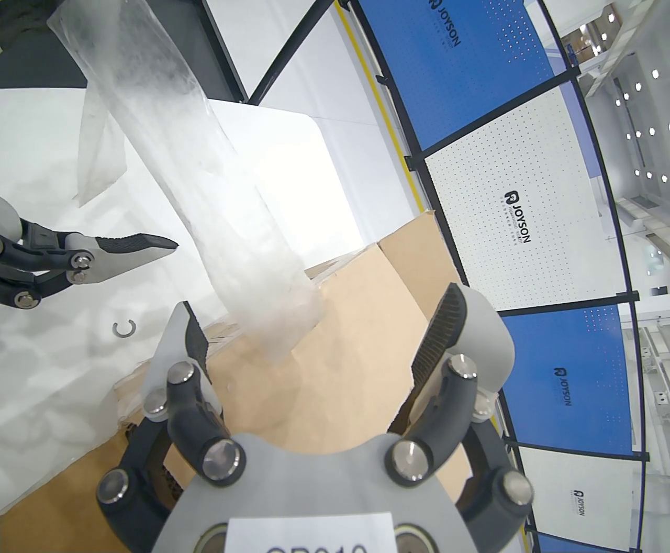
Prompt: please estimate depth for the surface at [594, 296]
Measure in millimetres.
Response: 1645 mm.

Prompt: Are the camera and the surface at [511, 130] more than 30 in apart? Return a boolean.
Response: True

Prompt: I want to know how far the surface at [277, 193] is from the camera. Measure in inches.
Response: 15.1 in.

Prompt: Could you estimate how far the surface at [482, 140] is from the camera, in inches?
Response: 69.1 in.

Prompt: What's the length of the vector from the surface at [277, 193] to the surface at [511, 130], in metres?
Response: 2.088 m.

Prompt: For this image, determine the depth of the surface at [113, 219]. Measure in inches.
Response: 9.7 in.

